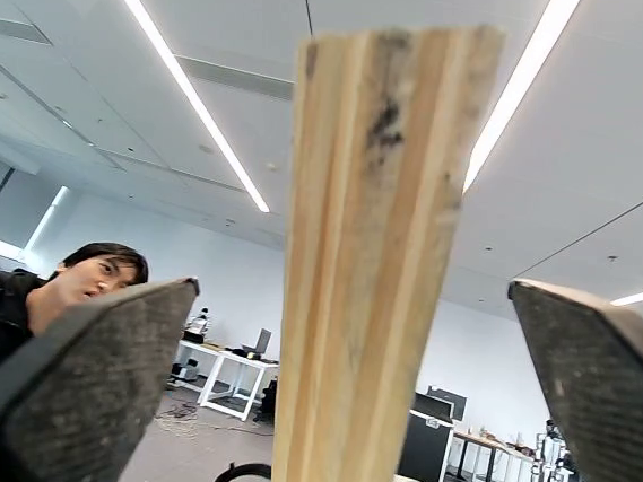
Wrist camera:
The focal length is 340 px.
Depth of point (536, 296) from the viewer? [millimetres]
Approximately 64 mm.

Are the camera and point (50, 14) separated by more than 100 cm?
yep

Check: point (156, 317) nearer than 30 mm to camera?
nope

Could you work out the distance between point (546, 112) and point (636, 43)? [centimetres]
Straight line: 41.9 cm.

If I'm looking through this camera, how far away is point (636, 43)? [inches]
The depth is 48.7 in.

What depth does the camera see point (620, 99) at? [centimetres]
Roughly 144.0 cm from the viewpoint.

